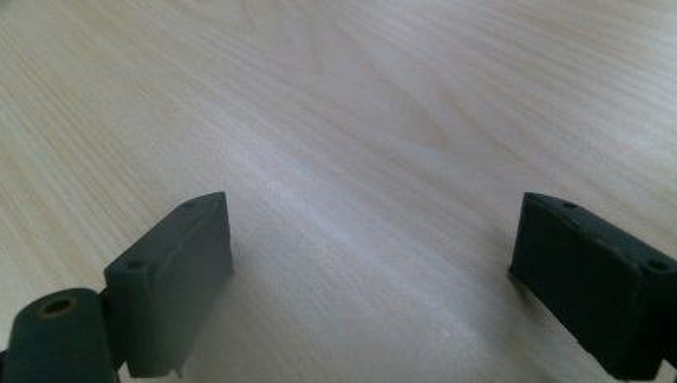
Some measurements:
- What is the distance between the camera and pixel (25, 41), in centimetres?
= 15.0
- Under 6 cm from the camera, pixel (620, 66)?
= nope
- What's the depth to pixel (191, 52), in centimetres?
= 14.5
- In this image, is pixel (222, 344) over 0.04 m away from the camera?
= yep
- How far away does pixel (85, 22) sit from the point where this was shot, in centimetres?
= 15.5
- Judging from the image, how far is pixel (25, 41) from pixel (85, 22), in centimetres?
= 2.5
